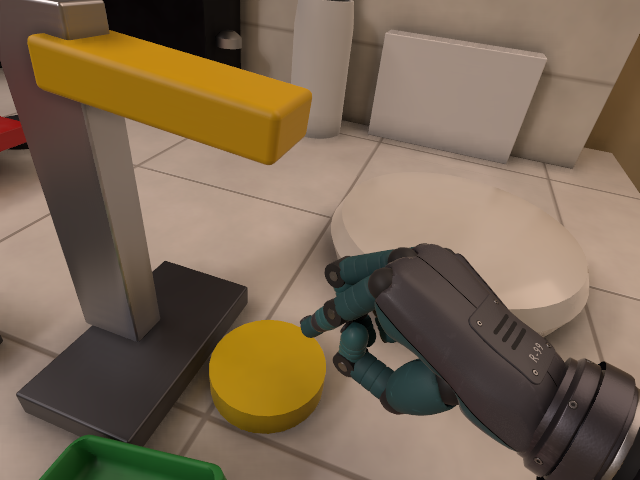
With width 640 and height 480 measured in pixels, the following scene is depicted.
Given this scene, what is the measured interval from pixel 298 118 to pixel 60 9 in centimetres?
11.7

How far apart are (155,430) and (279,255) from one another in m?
0.219

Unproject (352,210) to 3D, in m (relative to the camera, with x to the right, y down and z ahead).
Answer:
(0.036, -0.032, 0.448)

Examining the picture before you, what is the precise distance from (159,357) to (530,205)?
1.459 feet

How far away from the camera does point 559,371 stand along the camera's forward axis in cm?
19.5

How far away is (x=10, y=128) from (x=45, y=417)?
0.406 metres

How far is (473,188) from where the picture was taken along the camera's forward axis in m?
0.507

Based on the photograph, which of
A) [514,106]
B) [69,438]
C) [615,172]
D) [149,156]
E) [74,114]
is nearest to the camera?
[74,114]

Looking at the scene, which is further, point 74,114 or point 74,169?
point 74,169

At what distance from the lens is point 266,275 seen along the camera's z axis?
426 mm

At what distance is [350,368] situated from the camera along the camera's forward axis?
0.245 meters

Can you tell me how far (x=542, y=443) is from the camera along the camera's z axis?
17.6cm

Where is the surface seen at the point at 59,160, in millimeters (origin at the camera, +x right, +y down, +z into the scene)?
(-150, -46, 236)

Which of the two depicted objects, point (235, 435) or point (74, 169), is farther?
point (235, 435)

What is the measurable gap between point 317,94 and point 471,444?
0.584 meters

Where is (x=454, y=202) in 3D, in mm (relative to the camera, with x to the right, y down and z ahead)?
(155, -43, 472)

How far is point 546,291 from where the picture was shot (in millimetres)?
365

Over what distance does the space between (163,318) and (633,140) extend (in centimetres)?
99.8

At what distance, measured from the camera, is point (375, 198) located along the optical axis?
0.464m

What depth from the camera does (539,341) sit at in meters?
0.200

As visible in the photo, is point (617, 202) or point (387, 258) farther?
point (617, 202)

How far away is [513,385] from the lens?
0.180 m

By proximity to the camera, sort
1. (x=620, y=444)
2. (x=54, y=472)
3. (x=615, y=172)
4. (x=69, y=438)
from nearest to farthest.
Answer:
(x=620, y=444) < (x=54, y=472) < (x=69, y=438) < (x=615, y=172)
